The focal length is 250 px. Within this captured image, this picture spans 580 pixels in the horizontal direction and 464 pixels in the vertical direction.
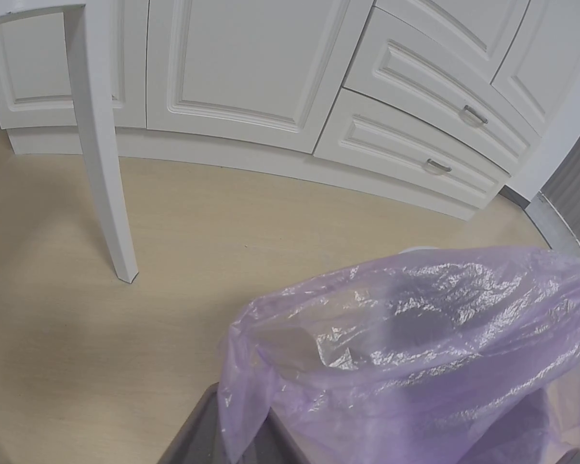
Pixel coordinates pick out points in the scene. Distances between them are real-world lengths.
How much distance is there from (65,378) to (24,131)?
1.984 ft

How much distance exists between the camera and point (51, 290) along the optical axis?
25.9 cm

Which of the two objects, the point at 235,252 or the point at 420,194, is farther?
the point at 420,194

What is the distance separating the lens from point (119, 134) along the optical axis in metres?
0.480

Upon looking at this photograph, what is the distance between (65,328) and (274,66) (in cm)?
58.8

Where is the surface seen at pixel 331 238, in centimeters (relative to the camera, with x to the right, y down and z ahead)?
(9.2, 1.3, 56.6)

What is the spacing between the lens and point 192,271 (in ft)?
1.253

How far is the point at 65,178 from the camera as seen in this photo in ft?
1.364

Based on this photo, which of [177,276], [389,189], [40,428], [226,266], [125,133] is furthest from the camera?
[389,189]

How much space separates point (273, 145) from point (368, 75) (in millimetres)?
267

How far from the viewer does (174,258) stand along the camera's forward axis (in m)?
0.387

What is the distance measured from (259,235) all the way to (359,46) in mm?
442

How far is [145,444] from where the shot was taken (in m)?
0.191

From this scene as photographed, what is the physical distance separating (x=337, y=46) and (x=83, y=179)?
24.00 inches

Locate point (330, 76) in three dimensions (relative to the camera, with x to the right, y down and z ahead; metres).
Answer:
(0.096, -0.327, 0.498)

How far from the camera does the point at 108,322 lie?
0.271 metres

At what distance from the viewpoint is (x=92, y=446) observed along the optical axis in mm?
161

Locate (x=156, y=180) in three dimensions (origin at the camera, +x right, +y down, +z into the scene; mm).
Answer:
(-294, -123, 507)

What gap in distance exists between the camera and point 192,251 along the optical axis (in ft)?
1.344

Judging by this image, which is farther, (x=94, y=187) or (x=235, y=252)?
(x=235, y=252)

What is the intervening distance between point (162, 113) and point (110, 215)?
34.6 centimetres

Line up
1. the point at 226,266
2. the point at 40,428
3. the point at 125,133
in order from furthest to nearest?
1. the point at 125,133
2. the point at 226,266
3. the point at 40,428

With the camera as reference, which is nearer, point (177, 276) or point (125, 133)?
point (177, 276)
